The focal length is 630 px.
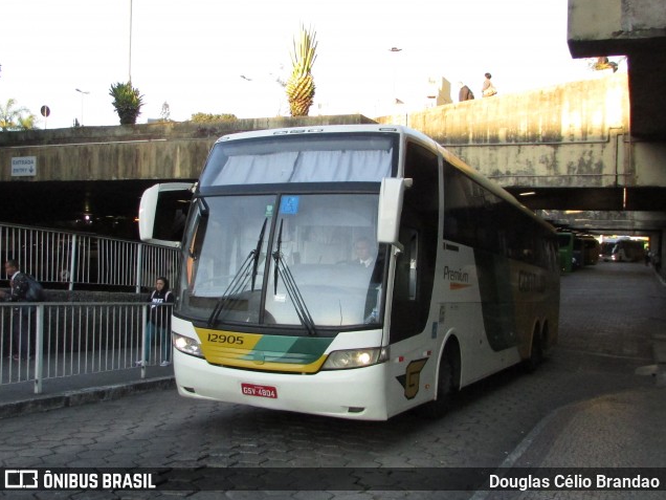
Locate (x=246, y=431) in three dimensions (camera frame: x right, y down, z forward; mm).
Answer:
(-948, 1989, 6969)

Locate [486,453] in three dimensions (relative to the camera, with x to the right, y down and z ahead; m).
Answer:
(1.56, 2.07, 6.48)

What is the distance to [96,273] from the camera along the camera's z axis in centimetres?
1366

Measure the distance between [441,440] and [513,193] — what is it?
12017 millimetres

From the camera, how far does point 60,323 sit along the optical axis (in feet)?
28.5

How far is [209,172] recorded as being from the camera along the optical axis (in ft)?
22.9

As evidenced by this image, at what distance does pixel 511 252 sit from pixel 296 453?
6309 mm

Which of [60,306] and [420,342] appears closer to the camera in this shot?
[420,342]

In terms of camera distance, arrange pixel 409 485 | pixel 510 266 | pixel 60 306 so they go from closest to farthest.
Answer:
pixel 409 485
pixel 60 306
pixel 510 266

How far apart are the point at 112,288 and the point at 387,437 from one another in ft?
30.5

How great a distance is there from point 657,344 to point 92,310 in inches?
520

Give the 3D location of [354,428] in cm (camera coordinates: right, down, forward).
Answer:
(24, 202, 719)

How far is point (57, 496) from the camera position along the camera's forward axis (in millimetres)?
4877

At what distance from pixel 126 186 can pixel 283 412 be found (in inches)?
527

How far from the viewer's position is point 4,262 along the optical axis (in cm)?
1137

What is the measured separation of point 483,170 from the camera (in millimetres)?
15879

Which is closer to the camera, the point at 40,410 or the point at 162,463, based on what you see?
the point at 162,463

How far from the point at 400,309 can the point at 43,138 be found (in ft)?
52.9

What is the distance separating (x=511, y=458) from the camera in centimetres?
603

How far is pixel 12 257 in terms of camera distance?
11.6 meters

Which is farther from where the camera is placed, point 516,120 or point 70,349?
point 516,120

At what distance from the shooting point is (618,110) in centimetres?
1463

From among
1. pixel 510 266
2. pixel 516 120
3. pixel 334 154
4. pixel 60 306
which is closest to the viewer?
pixel 334 154
